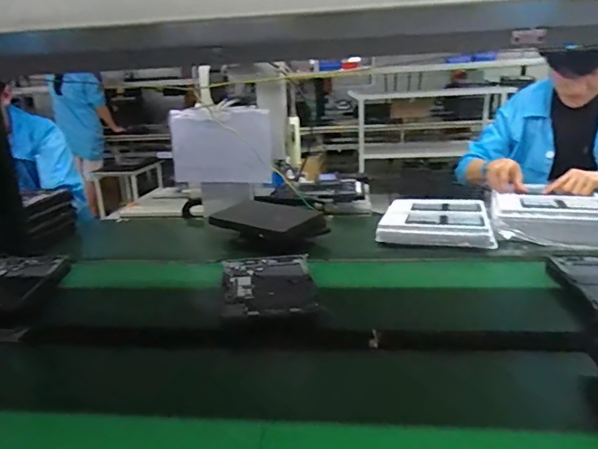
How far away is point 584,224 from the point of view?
1012mm

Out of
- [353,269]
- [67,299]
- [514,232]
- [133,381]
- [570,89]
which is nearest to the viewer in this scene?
[133,381]

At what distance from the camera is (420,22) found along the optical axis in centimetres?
127.9

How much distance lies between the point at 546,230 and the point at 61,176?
1455 mm

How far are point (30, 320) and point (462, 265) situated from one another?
811 mm

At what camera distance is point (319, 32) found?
1.216m

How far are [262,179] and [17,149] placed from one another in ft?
2.898

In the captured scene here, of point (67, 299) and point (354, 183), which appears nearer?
point (67, 299)

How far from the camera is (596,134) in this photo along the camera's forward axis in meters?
1.272

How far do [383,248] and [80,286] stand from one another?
0.656 meters

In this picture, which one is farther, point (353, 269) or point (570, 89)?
point (570, 89)

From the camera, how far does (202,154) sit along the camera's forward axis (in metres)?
1.361

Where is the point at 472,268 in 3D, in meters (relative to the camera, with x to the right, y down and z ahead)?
(0.346, 0.087, 0.948)

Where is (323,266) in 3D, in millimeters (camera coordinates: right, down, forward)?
(49, 85, 947)

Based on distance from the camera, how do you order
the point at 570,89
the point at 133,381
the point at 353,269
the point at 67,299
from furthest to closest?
the point at 570,89 → the point at 353,269 → the point at 67,299 → the point at 133,381

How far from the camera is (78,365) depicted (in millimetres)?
695

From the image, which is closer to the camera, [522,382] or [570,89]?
[522,382]

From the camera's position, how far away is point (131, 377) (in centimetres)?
68.6

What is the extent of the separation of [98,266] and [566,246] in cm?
101.4

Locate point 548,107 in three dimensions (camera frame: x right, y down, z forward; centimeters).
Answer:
(69.6, -32.7, 132.7)

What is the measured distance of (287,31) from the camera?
1.147 m

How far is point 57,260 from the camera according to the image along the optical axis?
1.005m

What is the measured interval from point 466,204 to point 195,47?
2.563 feet
